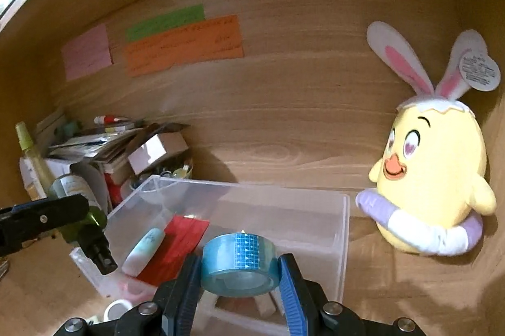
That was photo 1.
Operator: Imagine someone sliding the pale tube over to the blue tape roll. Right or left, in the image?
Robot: right
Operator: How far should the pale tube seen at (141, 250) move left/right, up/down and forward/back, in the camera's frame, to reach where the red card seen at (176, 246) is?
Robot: right 34 millimeters; up 1 millimeter; forward 25 millimeters
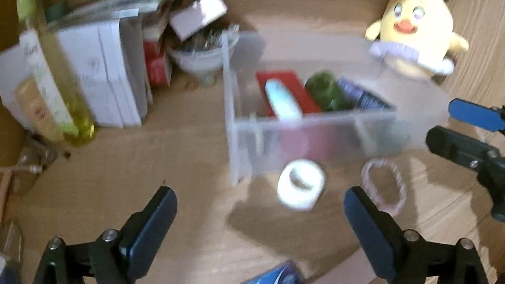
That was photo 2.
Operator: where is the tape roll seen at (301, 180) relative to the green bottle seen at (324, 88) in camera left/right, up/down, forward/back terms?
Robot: left 37 millimeters; down 93 millimeters; back 55 millimeters
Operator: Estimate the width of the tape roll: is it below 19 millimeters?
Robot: no
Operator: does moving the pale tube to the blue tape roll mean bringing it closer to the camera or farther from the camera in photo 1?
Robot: closer
